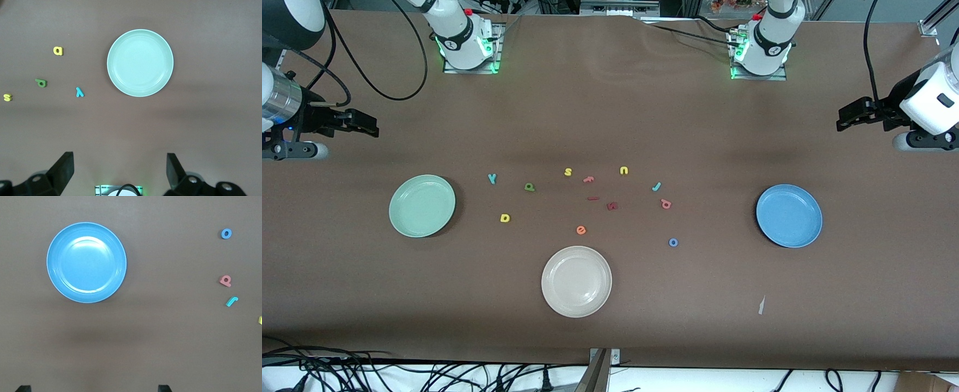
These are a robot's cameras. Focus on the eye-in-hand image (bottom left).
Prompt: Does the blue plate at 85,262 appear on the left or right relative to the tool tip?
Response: I'd say left.

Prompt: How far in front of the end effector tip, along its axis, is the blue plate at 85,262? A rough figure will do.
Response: 39 cm ahead.

